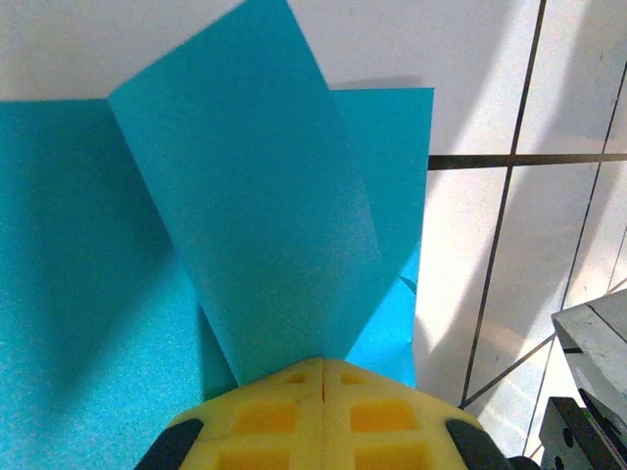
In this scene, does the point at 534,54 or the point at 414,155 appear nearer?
the point at 414,155

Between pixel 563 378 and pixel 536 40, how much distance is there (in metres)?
0.239

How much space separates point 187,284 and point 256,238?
0.046 ft

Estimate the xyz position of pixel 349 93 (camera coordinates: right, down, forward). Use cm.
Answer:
(0.7, -2.9, 7.7)

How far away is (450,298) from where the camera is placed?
128 mm

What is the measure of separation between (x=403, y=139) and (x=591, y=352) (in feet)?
0.240

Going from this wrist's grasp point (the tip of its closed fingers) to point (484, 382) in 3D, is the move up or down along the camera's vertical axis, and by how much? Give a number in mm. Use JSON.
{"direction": "down", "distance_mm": 30}

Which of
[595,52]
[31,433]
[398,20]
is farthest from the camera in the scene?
[595,52]

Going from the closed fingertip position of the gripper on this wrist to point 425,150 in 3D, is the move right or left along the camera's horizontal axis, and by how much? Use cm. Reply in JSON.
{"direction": "right", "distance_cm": 2.7}

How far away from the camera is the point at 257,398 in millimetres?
72

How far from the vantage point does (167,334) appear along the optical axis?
0.066m

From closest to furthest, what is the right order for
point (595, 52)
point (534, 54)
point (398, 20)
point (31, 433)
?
1. point (31, 433)
2. point (398, 20)
3. point (534, 54)
4. point (595, 52)

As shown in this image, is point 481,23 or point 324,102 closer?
point 324,102

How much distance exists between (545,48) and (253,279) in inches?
4.89

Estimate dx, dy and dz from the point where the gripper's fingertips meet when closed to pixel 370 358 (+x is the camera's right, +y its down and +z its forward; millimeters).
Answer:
(15, -1, 11)

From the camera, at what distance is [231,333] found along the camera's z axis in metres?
0.070

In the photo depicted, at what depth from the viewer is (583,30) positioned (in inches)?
5.52

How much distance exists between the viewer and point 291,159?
7.1 cm

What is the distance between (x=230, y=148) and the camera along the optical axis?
0.205 feet

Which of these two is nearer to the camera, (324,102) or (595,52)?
(324,102)

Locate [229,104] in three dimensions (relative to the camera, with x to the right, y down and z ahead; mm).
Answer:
(-13, -21, 60)

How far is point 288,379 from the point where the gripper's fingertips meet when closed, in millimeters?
16

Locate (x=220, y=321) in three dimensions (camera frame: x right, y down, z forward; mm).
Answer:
(-16, 15, 68)

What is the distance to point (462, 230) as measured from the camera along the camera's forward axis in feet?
0.400

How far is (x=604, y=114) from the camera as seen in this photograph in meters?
0.178

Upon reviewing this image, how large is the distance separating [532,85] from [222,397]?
0.132 metres

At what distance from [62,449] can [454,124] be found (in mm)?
109
